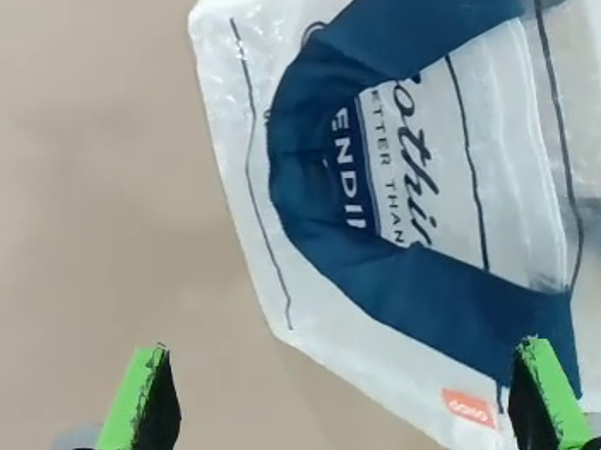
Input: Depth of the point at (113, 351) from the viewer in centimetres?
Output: 42.9 cm, roughly.
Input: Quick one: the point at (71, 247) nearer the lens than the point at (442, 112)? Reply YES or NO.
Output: NO
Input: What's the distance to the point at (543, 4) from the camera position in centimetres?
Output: 17.8 cm.
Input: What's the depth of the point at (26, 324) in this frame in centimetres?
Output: Roughly 41.3 cm from the viewpoint.
